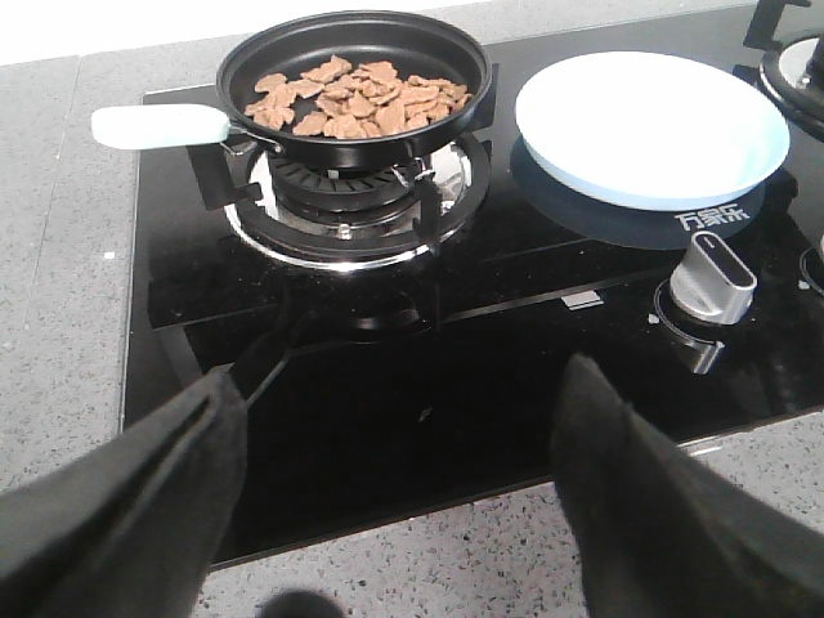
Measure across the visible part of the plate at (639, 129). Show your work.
True size: about 17.8 cm
Edges: (517, 118), (788, 145)
Apparent size = sqrt((788 - 517)^2 + (145 - 118)^2) = 272 px
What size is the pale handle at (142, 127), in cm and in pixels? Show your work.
True size: about 6.3 cm
Edges: (91, 129), (228, 124)
Apparent size = sqrt((228 - 91)^2 + (129 - 124)^2) = 137 px
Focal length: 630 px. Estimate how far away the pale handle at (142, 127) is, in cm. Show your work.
Depth = focal length * true size / apparent size = 630 * 6.3 / 137 = 29.0 cm
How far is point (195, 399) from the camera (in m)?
0.095
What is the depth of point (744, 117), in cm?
45.9
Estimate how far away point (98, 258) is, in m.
0.405
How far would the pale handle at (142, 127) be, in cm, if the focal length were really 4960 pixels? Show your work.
Depth = focal length * true size / apparent size = 4960 * 6.3 / 137 = 228.1 cm
